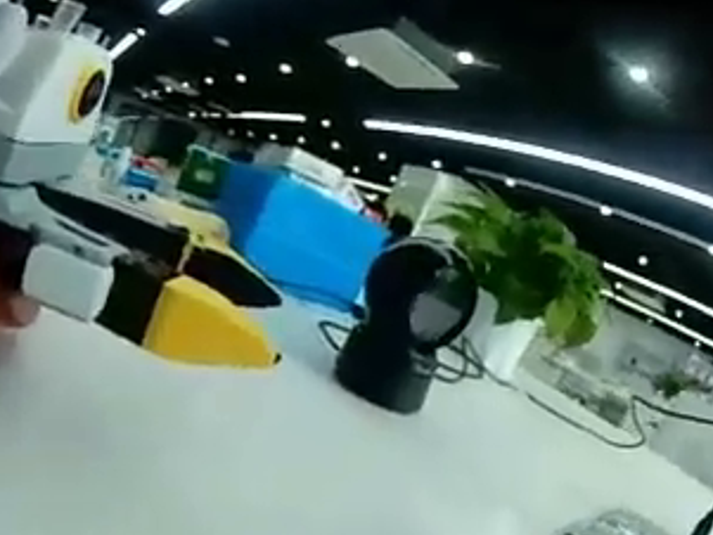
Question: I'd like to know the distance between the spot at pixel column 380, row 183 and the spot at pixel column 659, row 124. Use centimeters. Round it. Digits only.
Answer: 323

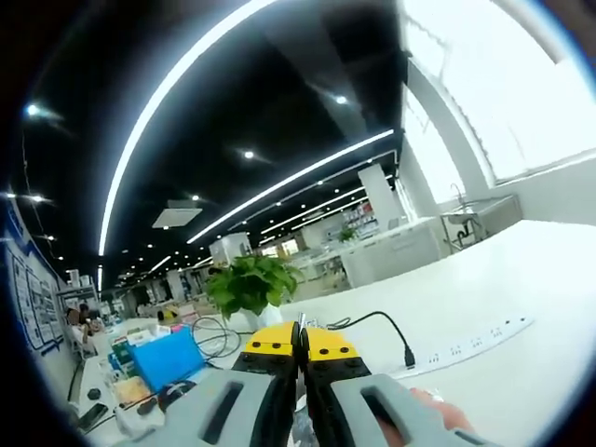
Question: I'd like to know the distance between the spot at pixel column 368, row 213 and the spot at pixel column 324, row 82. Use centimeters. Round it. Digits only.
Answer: 330

